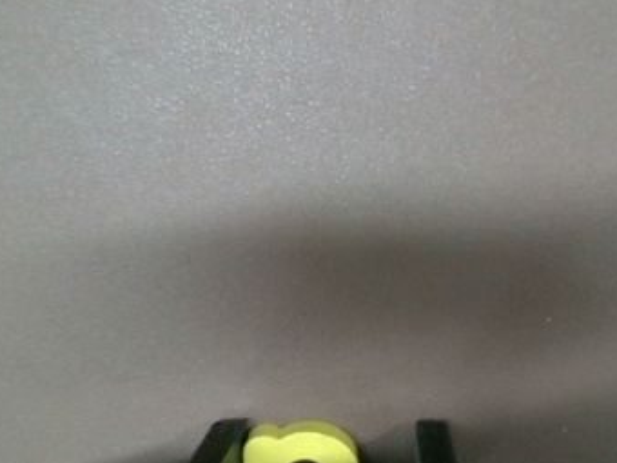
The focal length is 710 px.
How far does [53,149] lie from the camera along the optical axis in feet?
0.516

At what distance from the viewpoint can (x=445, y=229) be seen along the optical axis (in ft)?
0.498

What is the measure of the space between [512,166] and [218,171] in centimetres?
6.4

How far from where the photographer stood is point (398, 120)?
0.151 metres

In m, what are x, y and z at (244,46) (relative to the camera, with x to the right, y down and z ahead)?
(-0.014, -0.040, 0.152)

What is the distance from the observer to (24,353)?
16.2 cm

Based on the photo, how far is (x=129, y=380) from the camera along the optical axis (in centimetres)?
16.1

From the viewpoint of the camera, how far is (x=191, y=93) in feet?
0.504

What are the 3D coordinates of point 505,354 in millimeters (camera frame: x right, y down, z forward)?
(43, 27, 153)

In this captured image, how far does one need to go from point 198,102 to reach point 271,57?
19 millimetres

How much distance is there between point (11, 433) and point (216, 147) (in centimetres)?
7.8

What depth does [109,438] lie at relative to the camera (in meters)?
0.162

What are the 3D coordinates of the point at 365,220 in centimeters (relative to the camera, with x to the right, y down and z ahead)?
(1.3, -0.3, 15.3)

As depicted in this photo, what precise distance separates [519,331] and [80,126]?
10.6 cm

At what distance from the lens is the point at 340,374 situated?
0.157m

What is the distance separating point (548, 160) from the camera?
14.9 cm

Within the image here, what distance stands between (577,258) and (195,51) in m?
0.095

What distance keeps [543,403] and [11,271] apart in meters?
0.121
